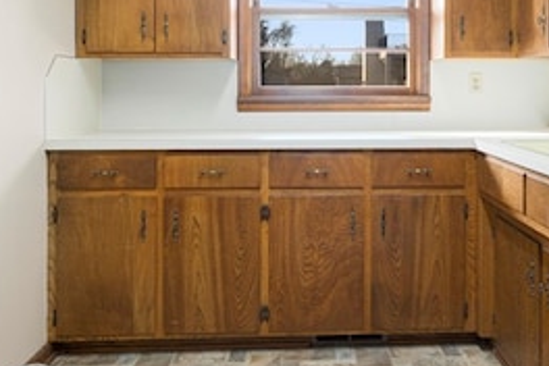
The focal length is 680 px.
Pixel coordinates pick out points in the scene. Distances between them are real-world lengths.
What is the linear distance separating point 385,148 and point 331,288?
670 millimetres

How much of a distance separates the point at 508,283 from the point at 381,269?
1.87 feet

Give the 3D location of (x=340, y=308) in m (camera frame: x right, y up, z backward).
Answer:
(0.30, -0.56, -3.08)

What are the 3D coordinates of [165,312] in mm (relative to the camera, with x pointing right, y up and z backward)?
(-471, -563, -3110)

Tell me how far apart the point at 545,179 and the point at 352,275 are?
115 cm

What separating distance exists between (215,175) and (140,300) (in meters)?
0.64

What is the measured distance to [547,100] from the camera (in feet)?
11.5

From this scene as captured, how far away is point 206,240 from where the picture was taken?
10.1ft

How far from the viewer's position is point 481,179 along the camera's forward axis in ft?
9.61

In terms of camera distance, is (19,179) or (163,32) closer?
(19,179)

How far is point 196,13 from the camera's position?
10.6ft

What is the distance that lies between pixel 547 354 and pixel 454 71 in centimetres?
170

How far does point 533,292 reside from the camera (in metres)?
2.40

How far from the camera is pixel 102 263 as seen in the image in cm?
310

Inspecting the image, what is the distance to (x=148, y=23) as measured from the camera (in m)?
3.26

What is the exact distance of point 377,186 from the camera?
118 inches

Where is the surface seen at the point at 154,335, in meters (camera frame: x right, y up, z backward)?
(-0.52, -0.66, -3.12)

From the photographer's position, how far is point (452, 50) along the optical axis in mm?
3234

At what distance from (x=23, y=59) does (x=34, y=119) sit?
0.27 metres

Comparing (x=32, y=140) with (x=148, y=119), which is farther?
(x=148, y=119)
